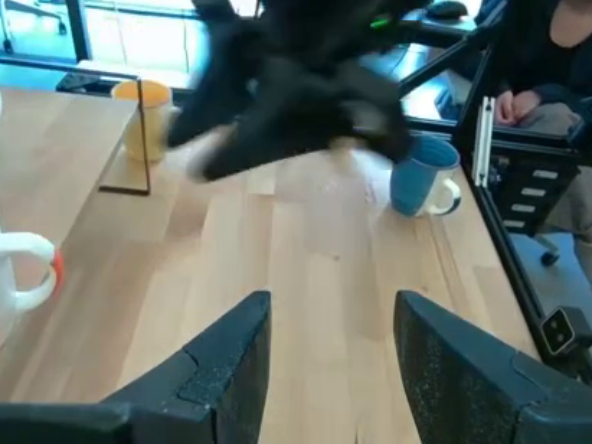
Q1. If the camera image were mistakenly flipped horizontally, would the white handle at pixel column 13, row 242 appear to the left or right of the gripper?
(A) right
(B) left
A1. A

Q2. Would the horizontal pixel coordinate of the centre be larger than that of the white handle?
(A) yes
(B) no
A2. A

